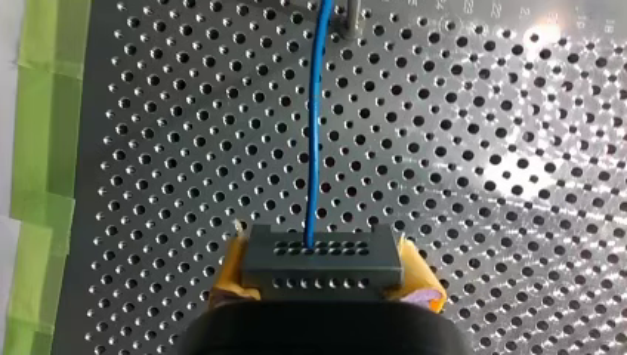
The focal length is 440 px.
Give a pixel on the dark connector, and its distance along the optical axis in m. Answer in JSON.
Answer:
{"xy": [321, 256], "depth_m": 0.113}

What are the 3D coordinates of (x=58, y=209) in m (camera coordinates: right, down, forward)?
(-0.202, 0.015, 0.351)

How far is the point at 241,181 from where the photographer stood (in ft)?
1.120

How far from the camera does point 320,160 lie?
337mm

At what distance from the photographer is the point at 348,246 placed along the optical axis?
0.118 metres

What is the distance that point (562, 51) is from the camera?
319 mm

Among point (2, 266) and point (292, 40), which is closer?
point (292, 40)

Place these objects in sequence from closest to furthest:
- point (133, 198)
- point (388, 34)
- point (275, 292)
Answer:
1. point (275, 292)
2. point (388, 34)
3. point (133, 198)

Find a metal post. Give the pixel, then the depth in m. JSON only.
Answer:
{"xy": [352, 17], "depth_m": 0.299}

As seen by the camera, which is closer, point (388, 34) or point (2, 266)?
point (388, 34)

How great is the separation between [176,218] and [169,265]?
0.039m

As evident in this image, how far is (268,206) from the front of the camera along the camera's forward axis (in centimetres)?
35.5

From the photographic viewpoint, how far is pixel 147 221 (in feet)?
1.144

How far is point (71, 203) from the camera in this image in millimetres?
350

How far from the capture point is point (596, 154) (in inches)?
12.85

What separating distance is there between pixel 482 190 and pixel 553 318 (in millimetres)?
114

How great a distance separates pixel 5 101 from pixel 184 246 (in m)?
0.177

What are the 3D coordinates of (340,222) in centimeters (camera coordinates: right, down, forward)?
(2.0, 2.5, 34.1)

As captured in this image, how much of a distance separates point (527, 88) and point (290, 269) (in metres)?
0.283
